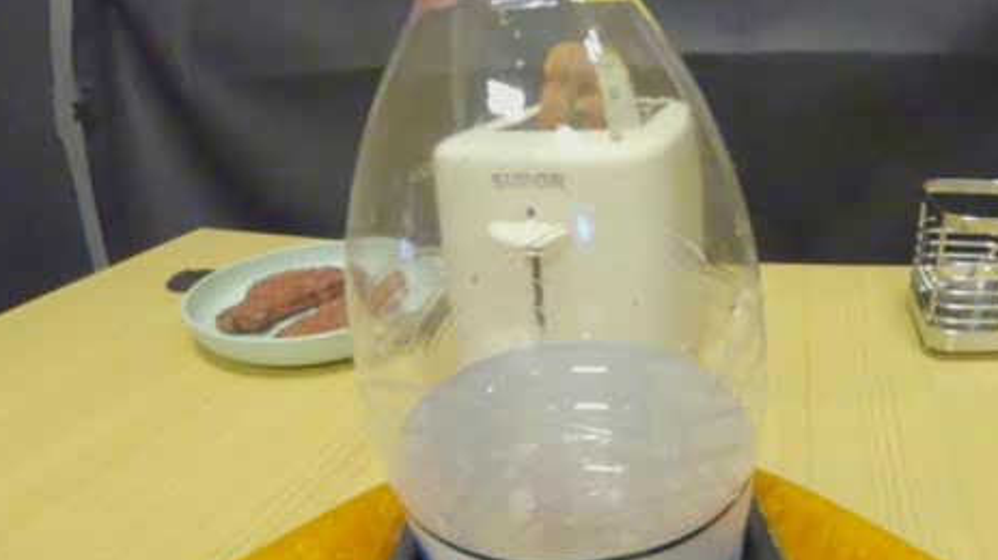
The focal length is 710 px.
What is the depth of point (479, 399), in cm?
9.0
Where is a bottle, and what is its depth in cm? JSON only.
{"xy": [555, 274], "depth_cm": 8.6}
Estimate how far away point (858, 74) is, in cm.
57.6
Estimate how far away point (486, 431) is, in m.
0.090
